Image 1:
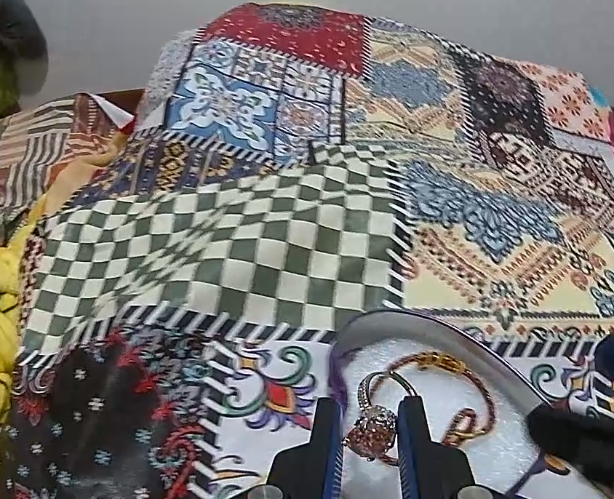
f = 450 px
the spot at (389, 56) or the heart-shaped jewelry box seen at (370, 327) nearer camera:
the heart-shaped jewelry box seen at (370, 327)
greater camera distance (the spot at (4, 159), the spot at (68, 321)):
the spot at (4, 159)
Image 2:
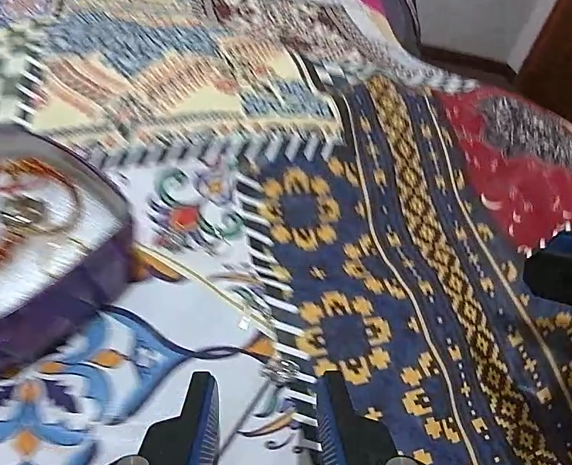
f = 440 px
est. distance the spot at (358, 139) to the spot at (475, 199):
9 cm
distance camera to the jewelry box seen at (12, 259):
13 cm
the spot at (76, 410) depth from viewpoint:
13 cm
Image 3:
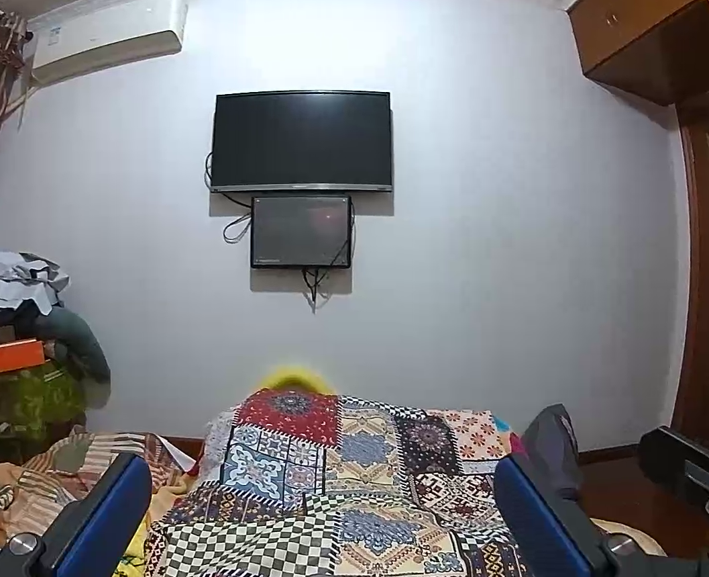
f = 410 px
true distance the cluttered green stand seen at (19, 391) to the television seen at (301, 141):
150 cm
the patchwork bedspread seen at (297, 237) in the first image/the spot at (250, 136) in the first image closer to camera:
the patchwork bedspread seen at (297, 237) in the first image
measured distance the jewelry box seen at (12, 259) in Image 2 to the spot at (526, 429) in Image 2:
23 cm
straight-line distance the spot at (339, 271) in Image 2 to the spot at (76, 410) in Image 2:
13 cm
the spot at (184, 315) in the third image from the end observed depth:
21 cm
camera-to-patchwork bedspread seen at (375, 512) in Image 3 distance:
60 cm
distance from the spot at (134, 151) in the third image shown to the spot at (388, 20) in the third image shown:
132 cm
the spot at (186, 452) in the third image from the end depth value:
17 cm
